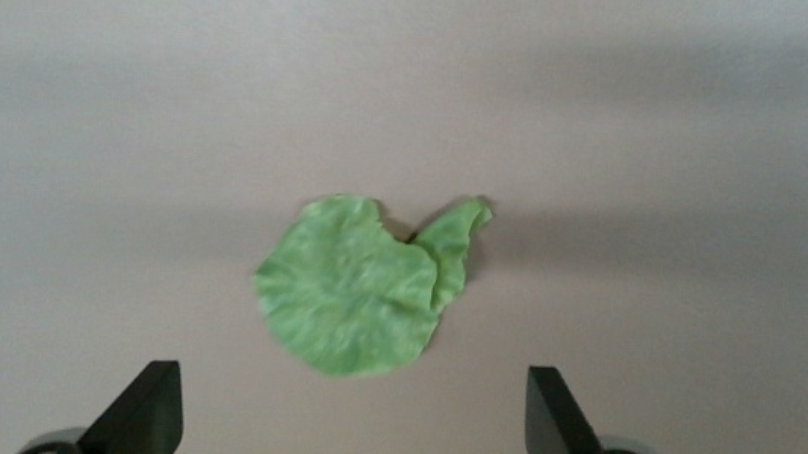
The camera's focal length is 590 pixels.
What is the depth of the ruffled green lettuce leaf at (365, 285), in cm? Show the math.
Real size ≈ 12.5 cm
Opposite edges: (253, 284), (463, 286)
Size in pixels = sqrt((463 - 253)^2 + (286 - 284)^2) = 210 px
Depth = focal length * real size / size in pixels = 590 * 12.5 / 210 = 35.1 cm
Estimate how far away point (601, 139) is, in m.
0.301
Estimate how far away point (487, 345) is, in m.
0.338
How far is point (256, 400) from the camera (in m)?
0.369
